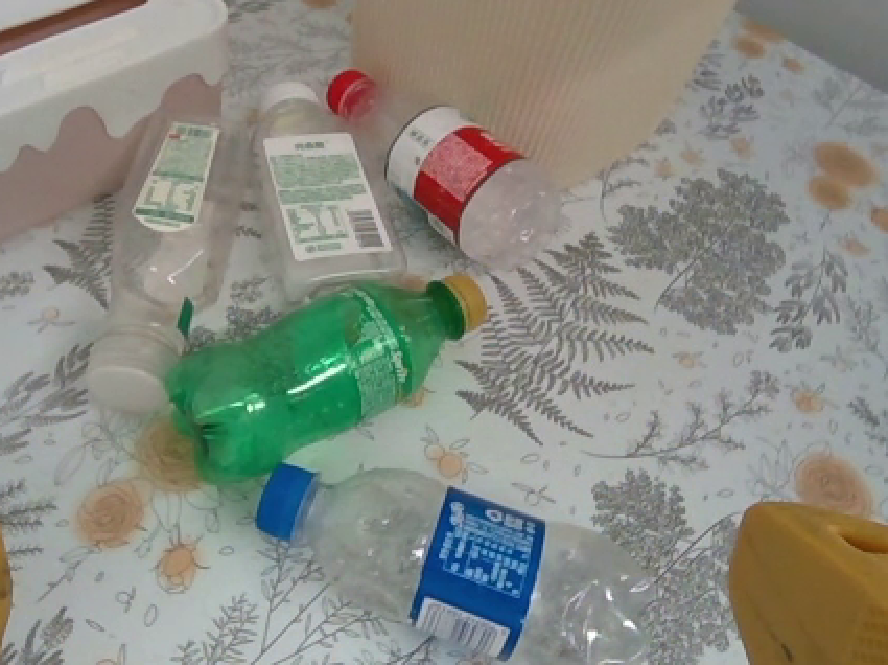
Answer with the object that is smaller in real life, the glossy green bottle at (349, 356) or the blue label at (479, 571).
Answer:
blue label
To reach the red-capped bottle at (483, 195), which way would the glossy green bottle at (349, 356) need to slide across the image, right or left?
Answer:
right
With the glossy green bottle at (349, 356) as the reference, is the tissue box at (11, 76) to its left or right in the image?
Answer:
left
To bring the blue label at (479, 571) to the tissue box at (11, 76), should the robot move it toward the left or the right side of the image?
Answer:
left
In this gripper camera view, is the red-capped bottle at (483, 195) too wide to fit between fingers that open to 0.02 m?
Answer:
Yes
